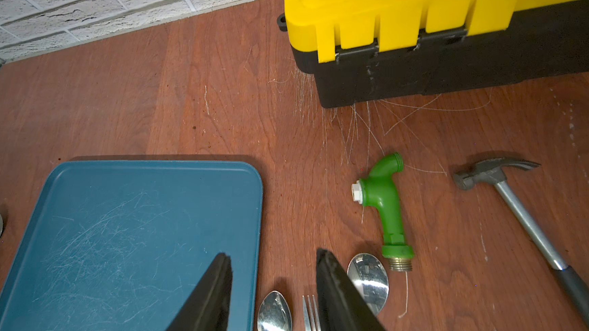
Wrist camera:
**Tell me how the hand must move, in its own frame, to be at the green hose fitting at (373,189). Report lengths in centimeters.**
9.5 centimeters to the right, then 5.6 centimeters down, then 11.8 centimeters forward

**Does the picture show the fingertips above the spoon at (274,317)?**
yes

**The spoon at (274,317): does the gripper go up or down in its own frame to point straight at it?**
down

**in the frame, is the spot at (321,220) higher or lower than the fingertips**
higher

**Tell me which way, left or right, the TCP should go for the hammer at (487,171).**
right

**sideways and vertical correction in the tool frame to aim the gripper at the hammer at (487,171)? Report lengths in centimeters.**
19.6 centimeters to the right, then 3.4 centimeters down

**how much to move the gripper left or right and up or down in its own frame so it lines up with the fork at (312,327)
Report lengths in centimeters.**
3.4 centimeters to the right, then 16.5 centimeters down

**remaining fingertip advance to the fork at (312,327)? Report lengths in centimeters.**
approx. 5.9 centimeters

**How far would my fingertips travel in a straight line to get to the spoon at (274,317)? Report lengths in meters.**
approx. 0.168 meters

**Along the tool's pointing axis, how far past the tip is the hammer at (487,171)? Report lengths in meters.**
approx. 0.116 meters

